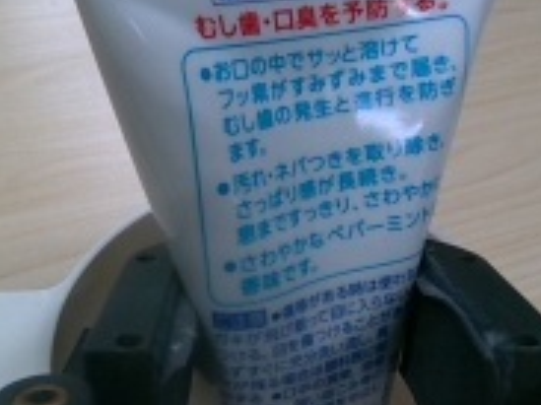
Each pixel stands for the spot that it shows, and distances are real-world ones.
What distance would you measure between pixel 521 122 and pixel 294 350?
28.1 centimetres

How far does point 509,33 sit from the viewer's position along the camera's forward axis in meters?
0.400

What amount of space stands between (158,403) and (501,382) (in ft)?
0.126

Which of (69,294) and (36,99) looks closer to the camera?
(69,294)

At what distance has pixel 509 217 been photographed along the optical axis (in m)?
0.275

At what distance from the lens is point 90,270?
8.7 centimetres

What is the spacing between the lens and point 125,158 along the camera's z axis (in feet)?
0.904

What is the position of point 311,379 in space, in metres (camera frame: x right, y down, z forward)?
(0.005, 0.024, 0.084)

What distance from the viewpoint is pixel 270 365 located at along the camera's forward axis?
0.082 meters

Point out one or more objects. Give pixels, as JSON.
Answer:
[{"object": "white toothpaste tube", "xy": [308, 104]}]

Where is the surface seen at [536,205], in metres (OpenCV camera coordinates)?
(0.114, 0.002, 0.282)

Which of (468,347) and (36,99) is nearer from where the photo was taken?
(468,347)

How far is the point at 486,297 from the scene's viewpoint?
3.27 inches

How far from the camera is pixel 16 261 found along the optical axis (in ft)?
0.742

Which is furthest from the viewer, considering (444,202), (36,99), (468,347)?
(36,99)

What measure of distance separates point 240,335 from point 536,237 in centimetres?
21.7

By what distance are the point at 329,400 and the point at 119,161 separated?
206mm

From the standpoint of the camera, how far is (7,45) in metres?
0.331
